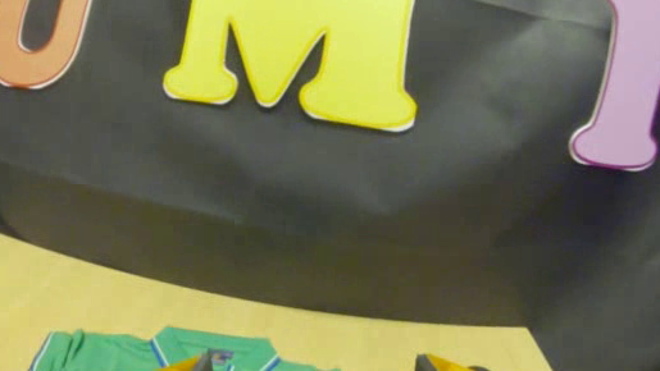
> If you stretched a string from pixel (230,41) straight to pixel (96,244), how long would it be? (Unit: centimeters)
44.7 cm.
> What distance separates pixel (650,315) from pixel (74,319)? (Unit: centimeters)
92.7 cm.
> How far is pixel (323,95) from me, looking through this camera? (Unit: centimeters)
50.4 cm.
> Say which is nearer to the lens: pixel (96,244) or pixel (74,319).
Pixel (74,319).
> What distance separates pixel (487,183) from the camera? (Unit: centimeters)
51.0 cm.
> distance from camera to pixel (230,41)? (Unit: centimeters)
50.4 cm.
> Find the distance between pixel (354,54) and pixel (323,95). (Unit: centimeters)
7.0 cm.
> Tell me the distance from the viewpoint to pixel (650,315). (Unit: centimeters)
50.8 cm.
